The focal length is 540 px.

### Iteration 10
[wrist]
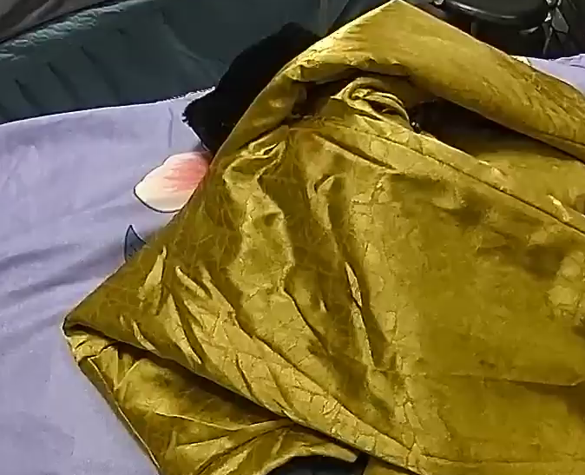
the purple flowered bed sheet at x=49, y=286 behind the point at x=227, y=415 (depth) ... 8.1 centimeters
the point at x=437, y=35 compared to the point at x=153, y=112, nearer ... The point at x=437, y=35

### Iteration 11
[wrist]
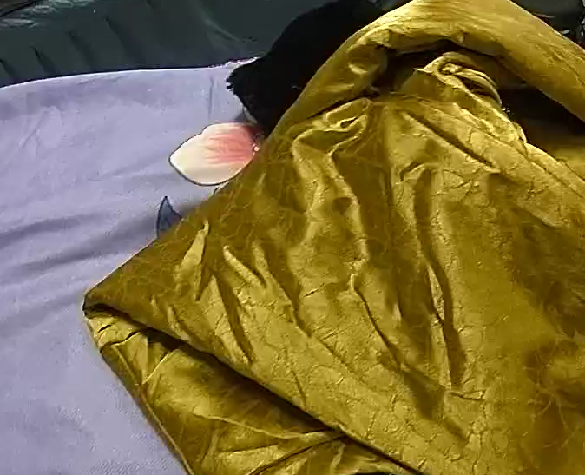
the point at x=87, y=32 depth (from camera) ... 101.3 centimeters
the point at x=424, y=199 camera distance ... 25.9 centimeters
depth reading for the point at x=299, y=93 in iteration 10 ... 33.5 centimeters
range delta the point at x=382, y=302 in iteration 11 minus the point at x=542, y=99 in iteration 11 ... -5.8 centimeters
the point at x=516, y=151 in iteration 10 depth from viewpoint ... 34.8 centimeters
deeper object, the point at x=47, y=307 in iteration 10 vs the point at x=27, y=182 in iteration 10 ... The point at x=27, y=182 in iteration 10
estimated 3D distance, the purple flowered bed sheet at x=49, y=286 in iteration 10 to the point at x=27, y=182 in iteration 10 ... 12.6 centimeters
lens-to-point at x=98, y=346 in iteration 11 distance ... 29.1 centimeters
